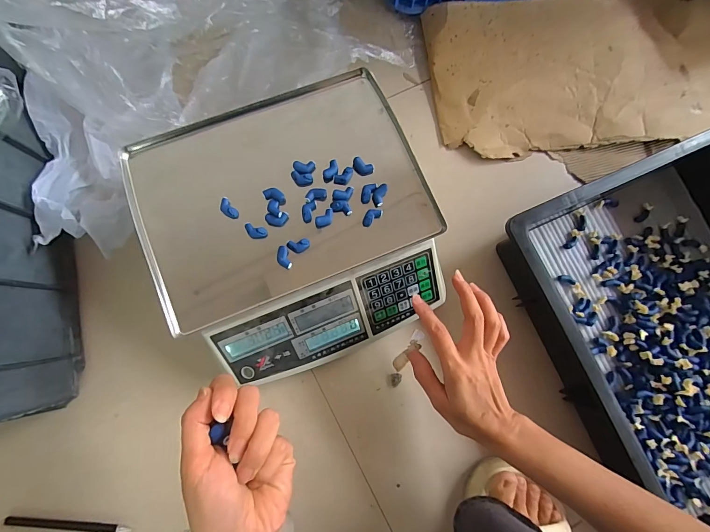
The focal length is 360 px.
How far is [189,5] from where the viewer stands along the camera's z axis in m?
0.43

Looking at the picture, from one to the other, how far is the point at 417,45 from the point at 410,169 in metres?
0.28

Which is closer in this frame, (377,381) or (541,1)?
(377,381)

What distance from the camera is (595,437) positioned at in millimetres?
437

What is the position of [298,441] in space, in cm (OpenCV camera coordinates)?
(-6.8, 21.1, 43.0)

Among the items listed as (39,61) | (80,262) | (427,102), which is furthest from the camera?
(427,102)

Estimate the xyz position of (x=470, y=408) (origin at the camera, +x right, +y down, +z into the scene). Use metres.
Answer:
(0.111, 0.137, 0.344)

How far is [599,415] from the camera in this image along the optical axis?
38.4 centimetres

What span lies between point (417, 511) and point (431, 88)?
0.56m

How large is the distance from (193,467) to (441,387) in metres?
0.23

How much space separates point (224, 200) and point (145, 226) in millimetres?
79

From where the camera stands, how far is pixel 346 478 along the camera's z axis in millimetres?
427

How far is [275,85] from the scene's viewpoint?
1.494ft

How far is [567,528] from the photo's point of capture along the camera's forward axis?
39.3 centimetres

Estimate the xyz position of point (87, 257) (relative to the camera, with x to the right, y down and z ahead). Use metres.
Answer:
(-0.329, -0.011, 0.439)

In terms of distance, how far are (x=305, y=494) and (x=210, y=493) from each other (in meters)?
0.23

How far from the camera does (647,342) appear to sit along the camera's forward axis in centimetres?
45.2

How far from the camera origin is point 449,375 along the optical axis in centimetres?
34.6

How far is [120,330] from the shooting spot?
43.4 centimetres

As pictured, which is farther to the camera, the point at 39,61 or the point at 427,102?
the point at 427,102

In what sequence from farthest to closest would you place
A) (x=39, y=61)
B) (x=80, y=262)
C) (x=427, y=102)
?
(x=427, y=102) > (x=80, y=262) > (x=39, y=61)

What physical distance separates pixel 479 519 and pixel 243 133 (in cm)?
42.2
